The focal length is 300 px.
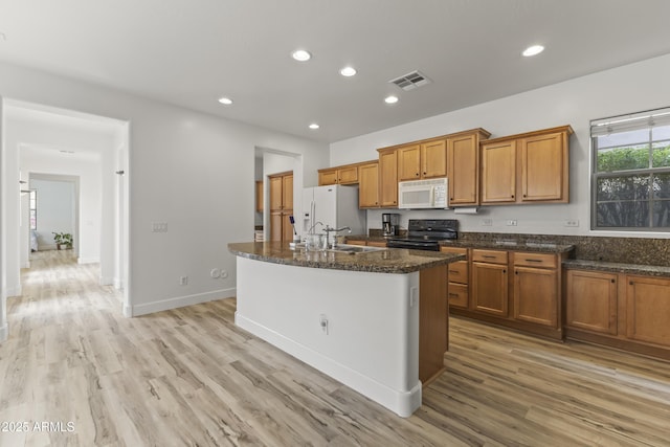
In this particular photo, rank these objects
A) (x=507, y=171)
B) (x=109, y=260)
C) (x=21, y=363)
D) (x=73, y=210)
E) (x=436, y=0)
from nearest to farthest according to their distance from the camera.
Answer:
1. (x=436, y=0)
2. (x=21, y=363)
3. (x=507, y=171)
4. (x=109, y=260)
5. (x=73, y=210)

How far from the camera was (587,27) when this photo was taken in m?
2.42

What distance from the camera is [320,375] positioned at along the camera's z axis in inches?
93.3

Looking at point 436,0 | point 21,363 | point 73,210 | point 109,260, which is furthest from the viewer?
point 73,210

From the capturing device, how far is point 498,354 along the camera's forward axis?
275 cm

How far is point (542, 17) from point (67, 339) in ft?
16.9

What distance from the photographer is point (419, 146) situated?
14.3 ft

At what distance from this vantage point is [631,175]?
3158 millimetres

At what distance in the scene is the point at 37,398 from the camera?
204 centimetres

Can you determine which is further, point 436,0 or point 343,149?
point 343,149

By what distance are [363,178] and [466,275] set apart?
7.79ft

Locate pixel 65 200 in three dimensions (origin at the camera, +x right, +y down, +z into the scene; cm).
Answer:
(-889, -76, 995)

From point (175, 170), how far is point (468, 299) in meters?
4.17

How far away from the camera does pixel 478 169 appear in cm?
379

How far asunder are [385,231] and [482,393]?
308 cm

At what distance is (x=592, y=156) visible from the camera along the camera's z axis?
3.31m

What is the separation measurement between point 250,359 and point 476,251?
2.70 m

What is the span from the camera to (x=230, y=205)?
4.70 m

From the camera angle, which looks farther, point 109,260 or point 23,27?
point 109,260

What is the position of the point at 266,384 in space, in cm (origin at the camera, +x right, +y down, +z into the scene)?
(-51, 120, 224)

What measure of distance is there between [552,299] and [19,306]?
6621 mm

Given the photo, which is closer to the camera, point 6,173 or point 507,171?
point 507,171

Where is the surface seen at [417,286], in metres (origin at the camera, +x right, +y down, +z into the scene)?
(0.53, 0.41, 1.96)
